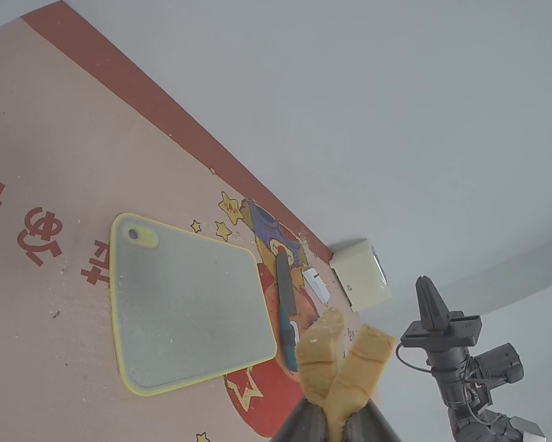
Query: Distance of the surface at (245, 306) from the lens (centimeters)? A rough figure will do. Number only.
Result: 38
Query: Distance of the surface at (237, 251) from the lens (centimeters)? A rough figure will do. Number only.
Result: 43
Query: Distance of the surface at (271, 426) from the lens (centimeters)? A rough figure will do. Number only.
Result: 27
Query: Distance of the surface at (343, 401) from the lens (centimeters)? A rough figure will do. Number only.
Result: 6
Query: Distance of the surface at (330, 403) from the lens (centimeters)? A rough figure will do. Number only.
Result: 6
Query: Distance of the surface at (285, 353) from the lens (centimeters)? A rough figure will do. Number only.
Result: 39
